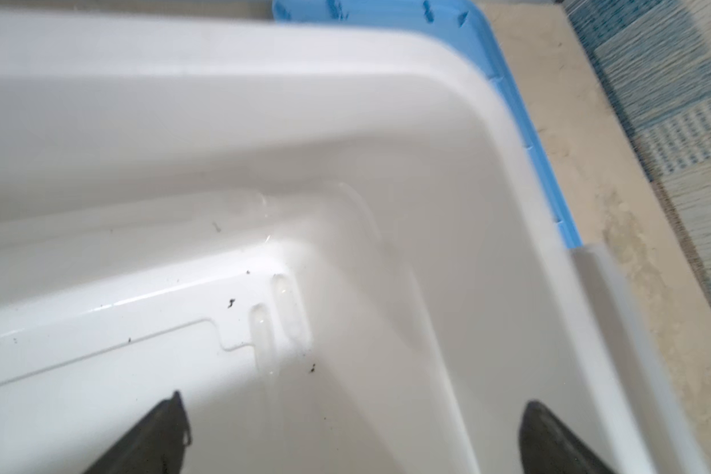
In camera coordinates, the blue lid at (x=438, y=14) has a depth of 39.5cm.
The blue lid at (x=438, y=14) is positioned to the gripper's right.
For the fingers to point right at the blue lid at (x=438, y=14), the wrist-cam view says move up.
